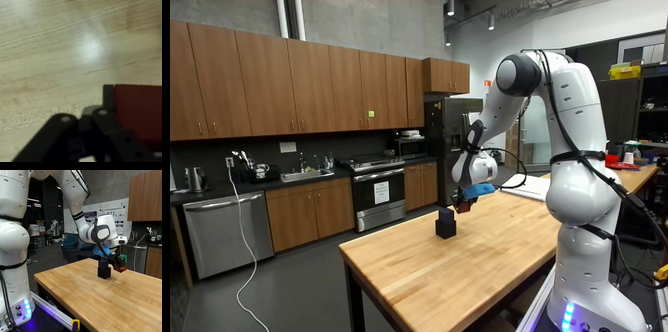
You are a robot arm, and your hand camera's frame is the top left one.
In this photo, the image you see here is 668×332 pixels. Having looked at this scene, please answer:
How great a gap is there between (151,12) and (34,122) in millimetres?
206

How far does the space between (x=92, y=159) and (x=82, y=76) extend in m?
0.161

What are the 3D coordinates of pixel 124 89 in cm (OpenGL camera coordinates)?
(2.8, -0.6, -15.3)

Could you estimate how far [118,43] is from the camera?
8.87 inches

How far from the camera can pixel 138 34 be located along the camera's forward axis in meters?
0.216

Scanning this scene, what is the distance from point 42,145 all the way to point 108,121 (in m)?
0.033

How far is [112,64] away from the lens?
243 mm

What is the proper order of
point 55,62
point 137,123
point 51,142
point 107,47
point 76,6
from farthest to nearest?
point 55,62, point 107,47, point 76,6, point 137,123, point 51,142

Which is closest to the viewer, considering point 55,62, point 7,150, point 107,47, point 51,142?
point 51,142

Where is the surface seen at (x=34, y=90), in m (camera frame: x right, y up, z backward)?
(-0.054, -0.011, -0.283)

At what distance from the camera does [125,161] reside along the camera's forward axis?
8.2cm

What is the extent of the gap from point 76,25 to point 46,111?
128 millimetres

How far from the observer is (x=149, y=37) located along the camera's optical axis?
0.217m

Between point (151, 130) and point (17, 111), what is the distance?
0.725ft

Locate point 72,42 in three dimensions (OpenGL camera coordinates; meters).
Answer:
(-0.008, 0.038, -0.233)

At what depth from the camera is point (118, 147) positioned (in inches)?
3.53

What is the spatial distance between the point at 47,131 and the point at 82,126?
0.020 meters

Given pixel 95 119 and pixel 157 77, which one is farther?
pixel 157 77

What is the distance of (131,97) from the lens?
14.7 cm

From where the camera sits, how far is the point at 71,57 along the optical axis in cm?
24.5

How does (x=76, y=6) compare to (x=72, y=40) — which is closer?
(x=76, y=6)

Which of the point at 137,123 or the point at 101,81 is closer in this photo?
the point at 137,123

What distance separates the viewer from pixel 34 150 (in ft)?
0.318
